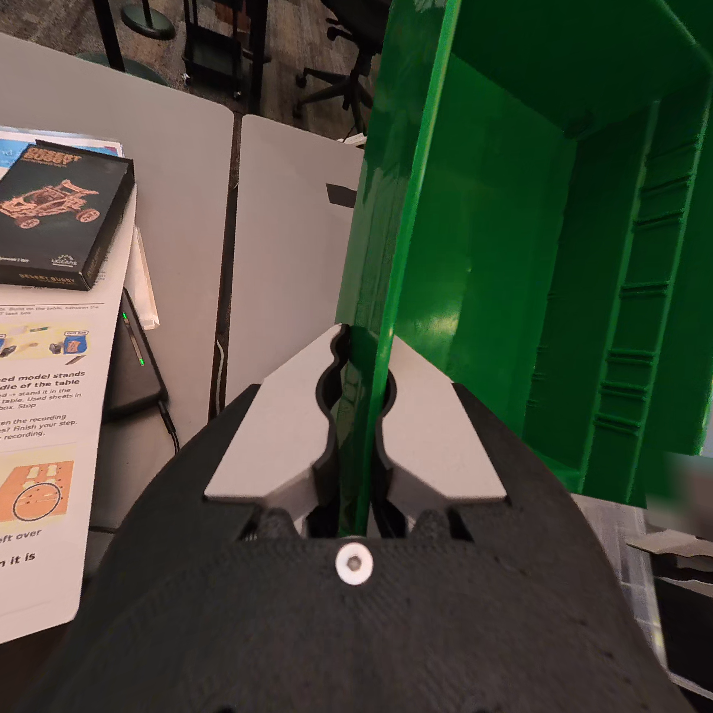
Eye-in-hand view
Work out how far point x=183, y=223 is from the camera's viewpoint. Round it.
38 centimeters

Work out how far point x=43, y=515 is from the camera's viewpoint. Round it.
19 centimeters

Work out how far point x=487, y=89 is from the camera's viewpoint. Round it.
20 centimeters

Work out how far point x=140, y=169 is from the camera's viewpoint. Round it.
39 centimeters

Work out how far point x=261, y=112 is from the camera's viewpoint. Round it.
164 centimeters

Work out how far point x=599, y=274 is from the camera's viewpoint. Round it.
21 centimeters

